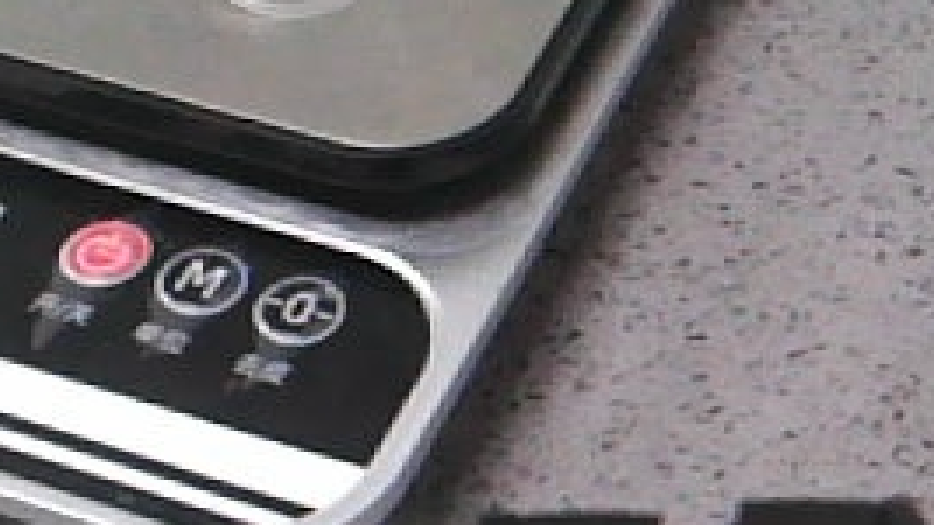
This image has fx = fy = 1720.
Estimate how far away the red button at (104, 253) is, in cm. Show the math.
Actual span: about 1.2 cm
Edges: (61, 253), (152, 253)
Span in the image = 152 - 61 = 91 px
Distance = focal length * actual span / span in the image = 1720 * 1.2 / 91 = 22.7 cm
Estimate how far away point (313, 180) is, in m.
0.250
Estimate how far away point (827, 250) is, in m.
0.277
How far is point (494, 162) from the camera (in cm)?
25.5
